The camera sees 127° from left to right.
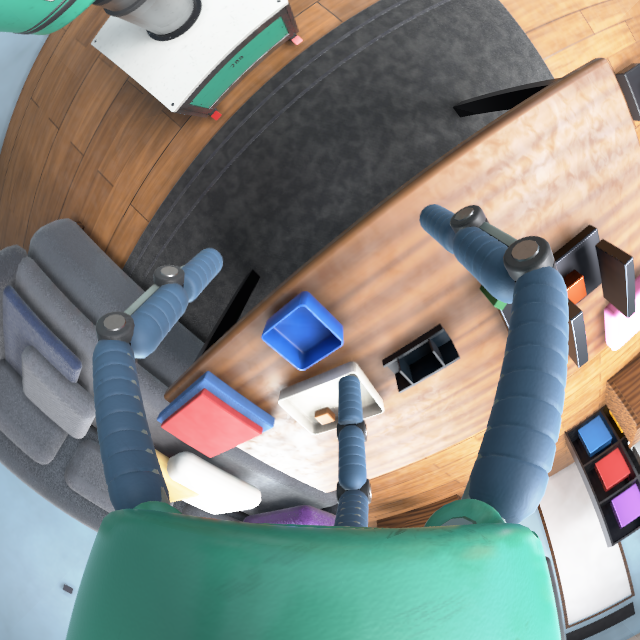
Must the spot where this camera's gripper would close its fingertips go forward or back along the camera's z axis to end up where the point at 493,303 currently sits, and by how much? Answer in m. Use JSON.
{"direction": "forward", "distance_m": 0.228}

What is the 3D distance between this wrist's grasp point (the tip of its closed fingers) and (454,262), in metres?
0.34

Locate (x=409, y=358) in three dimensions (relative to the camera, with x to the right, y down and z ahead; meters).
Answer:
(0.170, 0.073, 0.527)

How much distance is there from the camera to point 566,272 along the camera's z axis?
1.251ft

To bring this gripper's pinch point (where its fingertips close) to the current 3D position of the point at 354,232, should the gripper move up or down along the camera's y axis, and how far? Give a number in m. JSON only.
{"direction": "up", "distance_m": 0.114}

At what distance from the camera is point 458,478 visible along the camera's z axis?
7.681ft

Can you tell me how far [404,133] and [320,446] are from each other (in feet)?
3.58

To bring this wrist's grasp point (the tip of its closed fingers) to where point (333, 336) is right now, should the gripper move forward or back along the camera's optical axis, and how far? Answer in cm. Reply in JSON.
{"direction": "forward", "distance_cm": 33.3}

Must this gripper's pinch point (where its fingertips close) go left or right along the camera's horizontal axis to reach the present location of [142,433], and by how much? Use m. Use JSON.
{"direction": "left", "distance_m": 0.052}

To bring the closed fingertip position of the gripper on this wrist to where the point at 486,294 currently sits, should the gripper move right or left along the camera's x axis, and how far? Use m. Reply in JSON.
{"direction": "right", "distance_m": 0.266}

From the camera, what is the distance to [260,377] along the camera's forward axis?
0.58m

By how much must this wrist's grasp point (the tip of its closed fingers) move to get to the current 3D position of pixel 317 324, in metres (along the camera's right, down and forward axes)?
(-0.010, 0.023, 0.330)

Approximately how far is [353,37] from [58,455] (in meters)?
2.40

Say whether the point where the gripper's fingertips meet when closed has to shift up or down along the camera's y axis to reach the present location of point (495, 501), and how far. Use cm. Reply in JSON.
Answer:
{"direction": "down", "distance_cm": 4.5}

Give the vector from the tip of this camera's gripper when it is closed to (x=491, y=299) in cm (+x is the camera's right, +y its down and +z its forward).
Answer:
(26.6, -1.8, 23.5)

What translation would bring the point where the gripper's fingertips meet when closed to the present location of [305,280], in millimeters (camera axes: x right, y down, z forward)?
(-29, -48, 288)

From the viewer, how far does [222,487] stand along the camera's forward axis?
3.736ft

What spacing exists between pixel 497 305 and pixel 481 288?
5.4 centimetres

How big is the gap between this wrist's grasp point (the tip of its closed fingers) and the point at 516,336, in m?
0.12

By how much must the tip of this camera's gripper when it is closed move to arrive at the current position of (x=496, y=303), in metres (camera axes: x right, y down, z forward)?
(0.267, -0.011, 0.223)
